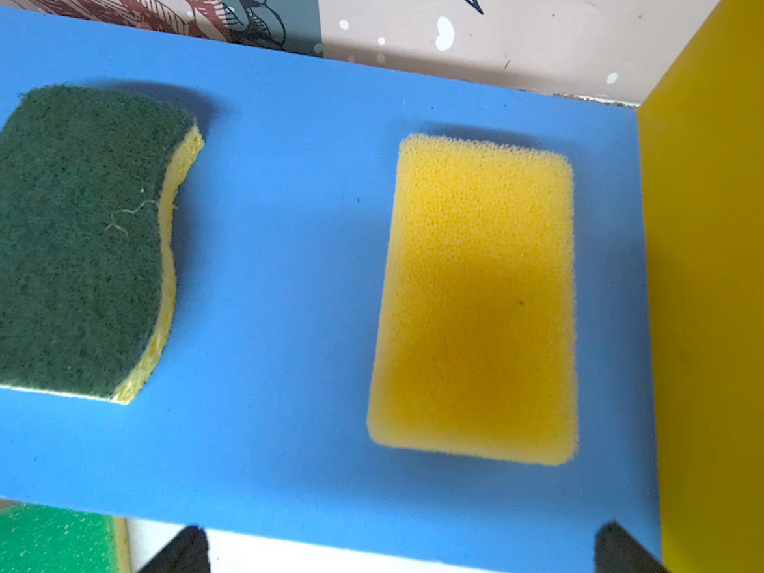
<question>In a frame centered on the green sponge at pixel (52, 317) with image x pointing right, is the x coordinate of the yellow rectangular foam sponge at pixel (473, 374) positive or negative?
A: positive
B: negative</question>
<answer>A: positive</answer>
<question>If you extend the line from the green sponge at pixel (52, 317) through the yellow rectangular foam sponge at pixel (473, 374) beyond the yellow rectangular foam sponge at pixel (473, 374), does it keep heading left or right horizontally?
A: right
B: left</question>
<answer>A: right</answer>
